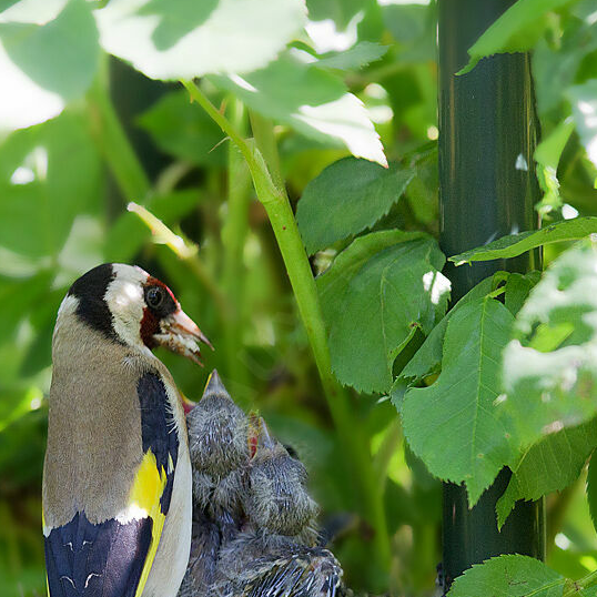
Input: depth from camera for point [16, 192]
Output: 408 mm
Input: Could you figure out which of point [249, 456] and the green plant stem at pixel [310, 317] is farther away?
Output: point [249, 456]
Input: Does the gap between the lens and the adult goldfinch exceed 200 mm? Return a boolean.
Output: true
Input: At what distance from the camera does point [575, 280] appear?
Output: 254 mm
